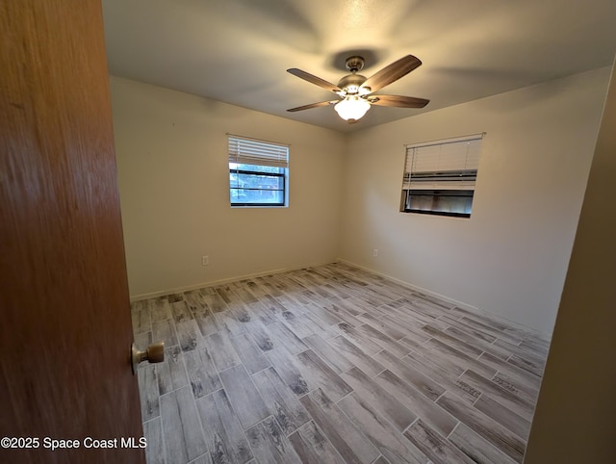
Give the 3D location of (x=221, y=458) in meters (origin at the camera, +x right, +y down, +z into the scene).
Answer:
(-0.43, 1.14, 1.12)

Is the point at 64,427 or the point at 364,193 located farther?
the point at 364,193

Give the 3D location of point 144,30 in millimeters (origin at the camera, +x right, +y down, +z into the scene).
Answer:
(-1165, -1440, 1590)

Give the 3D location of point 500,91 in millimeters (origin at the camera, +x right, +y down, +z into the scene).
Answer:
(1979, -1436, 2283)

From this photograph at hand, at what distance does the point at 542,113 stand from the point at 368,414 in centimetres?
299

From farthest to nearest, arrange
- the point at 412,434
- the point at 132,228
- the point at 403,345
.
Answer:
the point at 132,228 > the point at 403,345 > the point at 412,434

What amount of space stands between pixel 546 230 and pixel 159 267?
4177 mm

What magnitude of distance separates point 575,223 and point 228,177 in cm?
373

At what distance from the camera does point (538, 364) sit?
1832mm

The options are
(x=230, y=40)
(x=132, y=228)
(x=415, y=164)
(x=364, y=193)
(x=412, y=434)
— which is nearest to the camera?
(x=412, y=434)

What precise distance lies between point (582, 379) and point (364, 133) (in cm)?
378

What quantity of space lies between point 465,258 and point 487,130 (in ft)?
4.77

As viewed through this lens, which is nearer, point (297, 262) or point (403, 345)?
point (403, 345)

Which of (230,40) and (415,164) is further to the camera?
(415,164)

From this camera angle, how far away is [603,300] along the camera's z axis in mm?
490

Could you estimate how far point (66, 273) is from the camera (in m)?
0.34

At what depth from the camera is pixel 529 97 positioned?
2.15 meters

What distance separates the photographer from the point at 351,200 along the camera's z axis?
13.3ft

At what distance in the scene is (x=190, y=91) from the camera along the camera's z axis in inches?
100

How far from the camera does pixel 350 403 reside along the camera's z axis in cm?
142

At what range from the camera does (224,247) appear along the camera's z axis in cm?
316

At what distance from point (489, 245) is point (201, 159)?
3542mm

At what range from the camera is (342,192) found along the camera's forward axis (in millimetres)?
4203
